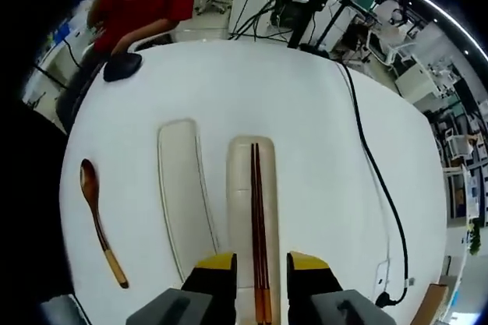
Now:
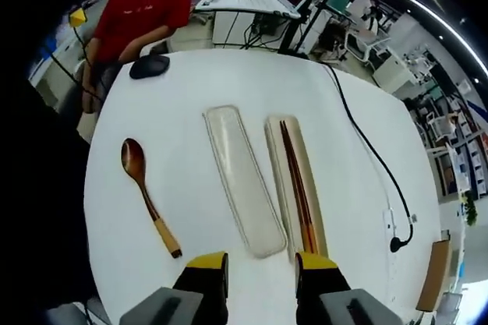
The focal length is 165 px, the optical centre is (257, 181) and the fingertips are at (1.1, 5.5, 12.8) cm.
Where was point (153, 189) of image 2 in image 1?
[104, 217]
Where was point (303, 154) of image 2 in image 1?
[272, 187]
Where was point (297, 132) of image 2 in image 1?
[270, 159]
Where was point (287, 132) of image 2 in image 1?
[258, 158]
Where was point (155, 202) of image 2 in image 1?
[105, 231]
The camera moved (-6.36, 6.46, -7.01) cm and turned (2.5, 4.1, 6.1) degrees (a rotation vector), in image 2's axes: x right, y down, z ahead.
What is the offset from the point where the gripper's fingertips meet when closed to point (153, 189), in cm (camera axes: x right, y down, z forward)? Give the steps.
Same point in image 1: (104, 217)
Lens distortion: too large to triangulate
Estimated depth ≈ 19.7 cm
Right of the camera ≈ -14.4 cm
Down from the camera ≈ 1.2 cm
Offset = (right, down, depth) − fingertips = (-14.4, 1.2, 19.7) − (1.1, 5.5, 12.8) = (-15.5, -4.3, 6.9) cm
Between the fingers? no
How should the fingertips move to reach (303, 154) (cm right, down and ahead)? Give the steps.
Same point in image 1: (272, 187)
Lens distortion: small
With the camera's turn undone = (272, 187) rotated by (-2.5, -4.1, -6.1) degrees = (261, 193)
Shift in x = 261 − 303 = -42 px
Pixels from centre = 261 − 257 = 4 px
Depth = (focal length × move right − pixels from centre × move ahead) / shift = (165 × (-6.36) − 4 × (-7.01)) / (-42) = (-1049.4 − (-28.04)) / (-42) = -1021.36 / (-42) = 24.3 cm
Right of the camera ≈ 7.0 cm
Down from the camera ≈ -4.0 cm
Offset = (right, down, depth) − fingertips = (7.0, -4.0, 24.3) − (1.1, 5.5, 12.8) = (5.9, -9.5, 11.5) cm
Between the fingers? no
